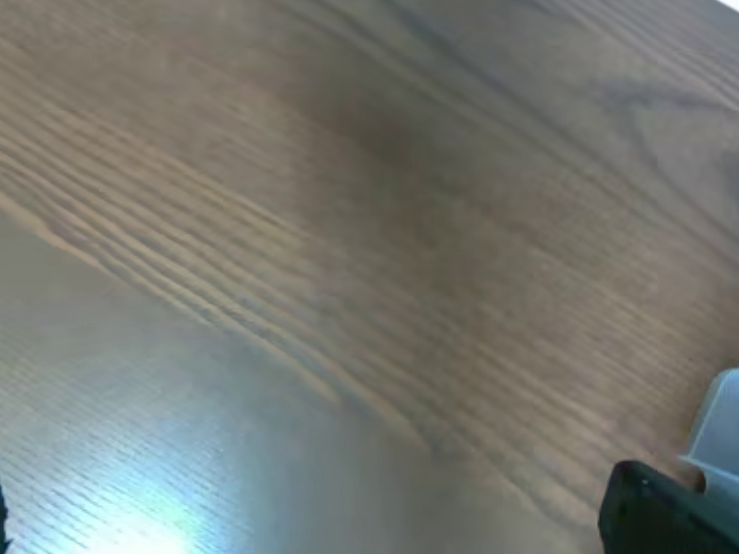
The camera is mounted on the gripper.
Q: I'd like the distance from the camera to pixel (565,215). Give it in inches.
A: About 16.4 inches from the camera.
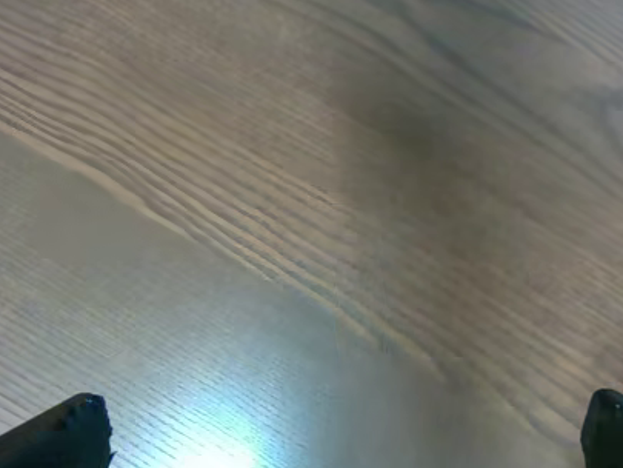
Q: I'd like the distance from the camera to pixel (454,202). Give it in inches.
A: About 15.2 inches from the camera.
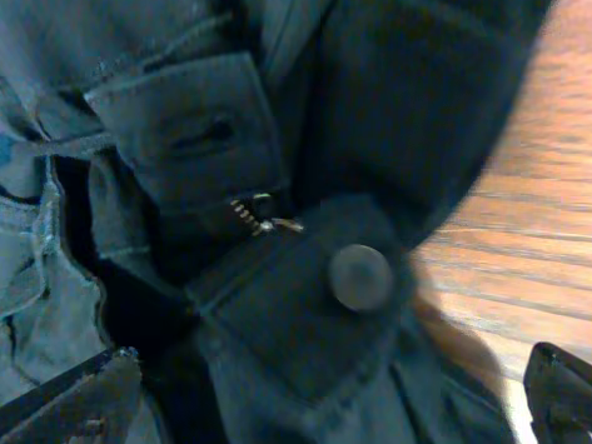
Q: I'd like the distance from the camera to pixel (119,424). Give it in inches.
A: About 3.7 inches from the camera.
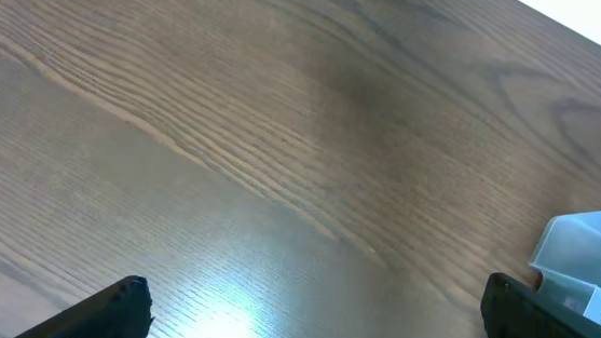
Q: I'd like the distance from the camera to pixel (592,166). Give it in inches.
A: About 15.2 inches from the camera.
